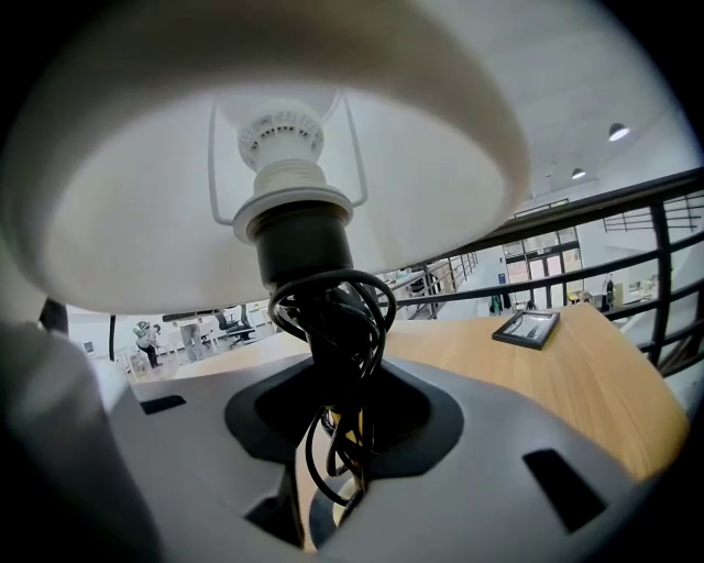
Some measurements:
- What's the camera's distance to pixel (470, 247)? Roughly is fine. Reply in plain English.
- Along the camera's viewing axis, pixel (470, 247) is 53cm out.
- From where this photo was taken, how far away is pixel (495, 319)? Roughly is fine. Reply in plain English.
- The camera sees pixel (495, 319) at a depth of 39cm.
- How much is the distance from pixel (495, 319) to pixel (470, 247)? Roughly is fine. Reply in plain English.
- A straight line from pixel (495, 319) to pixel (470, 247) would be 27cm long.
